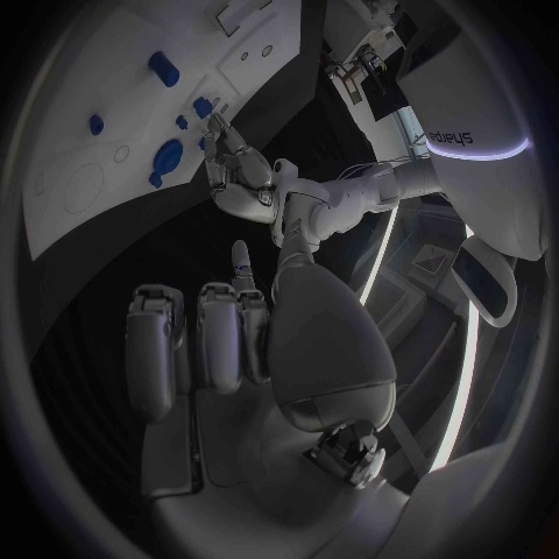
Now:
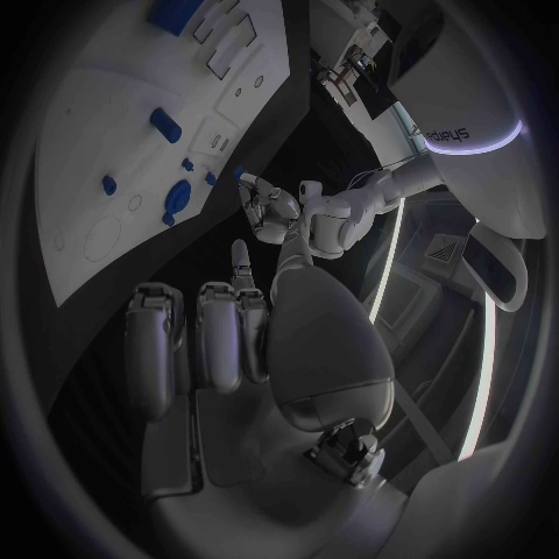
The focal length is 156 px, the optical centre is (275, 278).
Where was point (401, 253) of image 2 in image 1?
[389, 257]
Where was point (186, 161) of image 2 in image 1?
[181, 118]
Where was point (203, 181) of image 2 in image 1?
[196, 145]
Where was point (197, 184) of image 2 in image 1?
[190, 147]
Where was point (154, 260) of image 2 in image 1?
[137, 224]
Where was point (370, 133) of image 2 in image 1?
[372, 134]
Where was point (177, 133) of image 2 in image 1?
[174, 76]
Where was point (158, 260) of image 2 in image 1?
[142, 225]
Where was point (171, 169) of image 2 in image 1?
[164, 124]
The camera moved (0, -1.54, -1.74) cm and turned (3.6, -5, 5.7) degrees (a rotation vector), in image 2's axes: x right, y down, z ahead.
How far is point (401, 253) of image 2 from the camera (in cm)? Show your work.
Same point in image 1: (389, 257)
Lens distortion: too large to triangulate
Depth by eye ≈ 216.8 cm
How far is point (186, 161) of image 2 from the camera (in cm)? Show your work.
Same point in image 1: (181, 118)
Lens distortion: too large to triangulate
Depth by eye ≈ 20.6 cm
